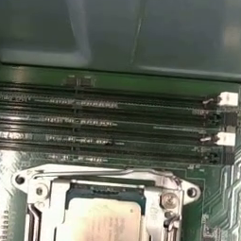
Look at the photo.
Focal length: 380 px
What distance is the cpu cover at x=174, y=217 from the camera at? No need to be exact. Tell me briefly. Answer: The depth is 195mm.
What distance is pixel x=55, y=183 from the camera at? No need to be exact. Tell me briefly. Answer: The depth is 196mm.
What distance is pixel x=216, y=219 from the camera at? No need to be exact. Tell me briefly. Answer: The depth is 202mm.
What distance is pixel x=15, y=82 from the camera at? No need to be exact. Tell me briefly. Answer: The depth is 207mm.
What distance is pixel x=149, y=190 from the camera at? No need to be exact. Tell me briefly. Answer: The depth is 197mm.
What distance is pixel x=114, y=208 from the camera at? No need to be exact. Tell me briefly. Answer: The depth is 193mm.
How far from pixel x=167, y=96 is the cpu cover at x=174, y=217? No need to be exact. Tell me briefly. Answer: Close to 65mm.
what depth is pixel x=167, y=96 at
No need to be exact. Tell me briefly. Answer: 208mm from the camera.
